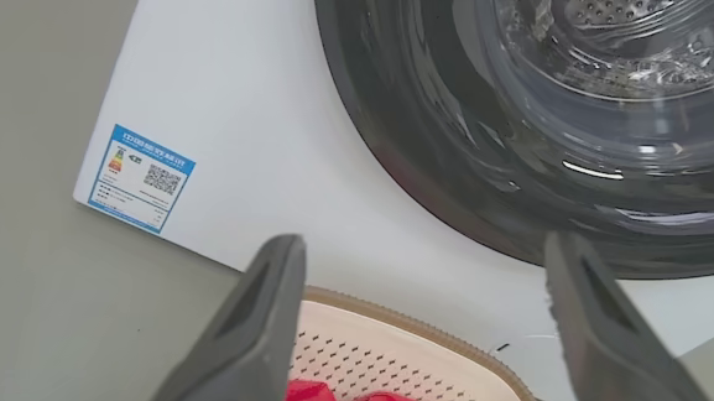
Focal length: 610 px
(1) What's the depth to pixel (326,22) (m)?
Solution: 0.391 metres
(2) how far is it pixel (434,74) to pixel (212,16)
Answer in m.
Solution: 0.161 metres
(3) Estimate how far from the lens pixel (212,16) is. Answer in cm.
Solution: 42.5 centimetres
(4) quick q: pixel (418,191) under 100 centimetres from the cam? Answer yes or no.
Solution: Yes
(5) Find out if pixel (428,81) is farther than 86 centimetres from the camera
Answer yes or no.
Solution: No
